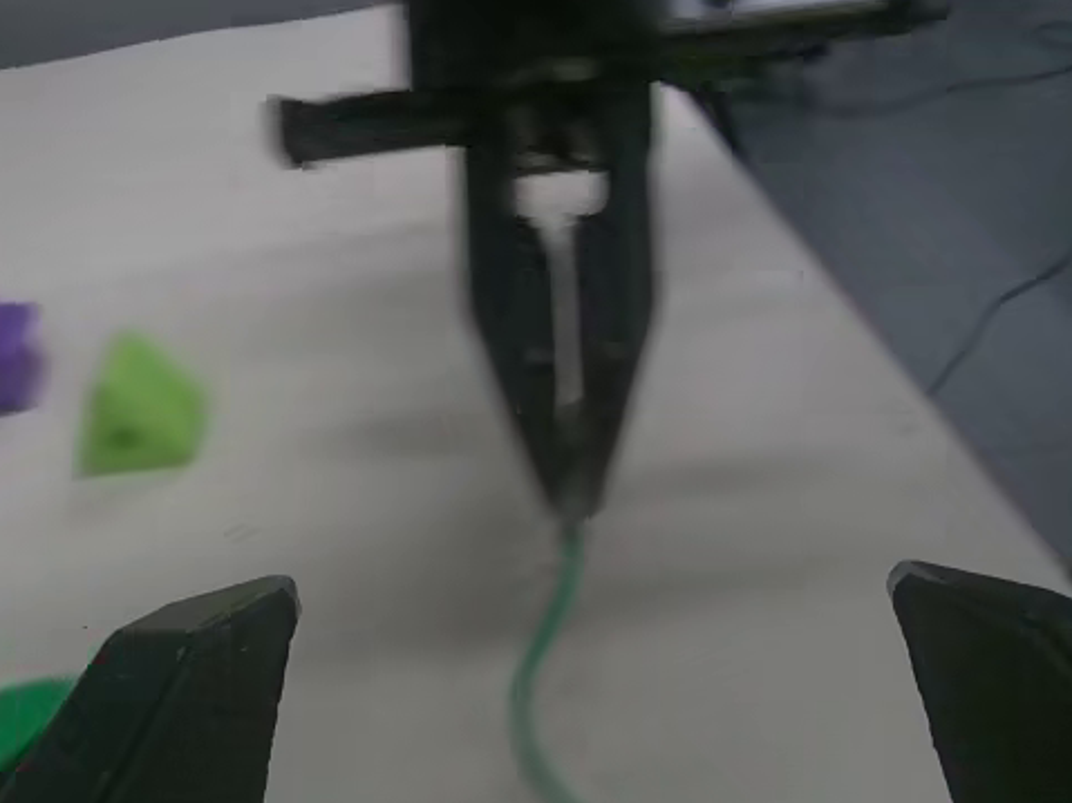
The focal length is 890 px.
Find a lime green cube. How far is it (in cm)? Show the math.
Location: (144, 408)
Endpoints: (142, 334), (142, 473)
Apparent span = 473 − 334 = 139 px
True span ≈ 4.0 cm
Depth = focal length × true span ÷ apparent span = 890 × 4.0 ÷ 139 = 25.6 cm
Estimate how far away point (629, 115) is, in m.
0.157
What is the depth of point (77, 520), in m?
0.236
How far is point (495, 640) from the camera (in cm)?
18.7
